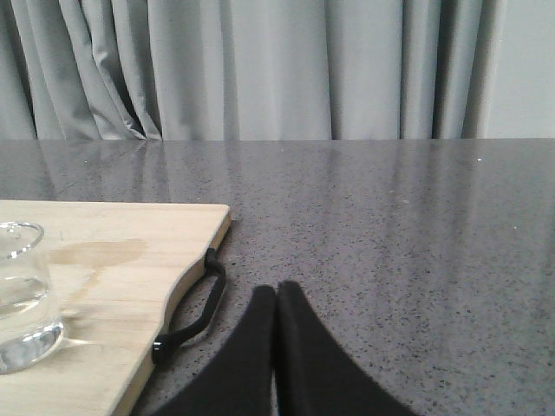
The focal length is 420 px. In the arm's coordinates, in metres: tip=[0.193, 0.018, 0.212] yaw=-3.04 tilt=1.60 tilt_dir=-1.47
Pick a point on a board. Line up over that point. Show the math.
Board: at (121, 261)
Spot straight below the gripper: below the picture
Gap right in the picture: about -0.119 m
Gap up in the picture: about 0.178 m
Picture right, in the arm's axes = (cos(yaw), sin(yaw)) = (cos(-3.04), sin(-3.04)) = (-0.995, -0.101)
Picture up, in the arm's axes = (-sin(yaw), cos(yaw)) = (0.101, -0.995)
Move = gap right * picture right + gap up * picture up = -0.119 * (-0.995, -0.101) + 0.178 * (0.101, -0.995) = (0.136, -0.165) m
New position = tip + move = (0.193, 0.018) + (0.136, -0.165) = (0.329, -0.147) m
Length of the move = sqrt(0.136^2 + (-0.165)^2) = 0.214 m
Lined up already (within 0.02 m)? 0.214 >= 0.02, so no
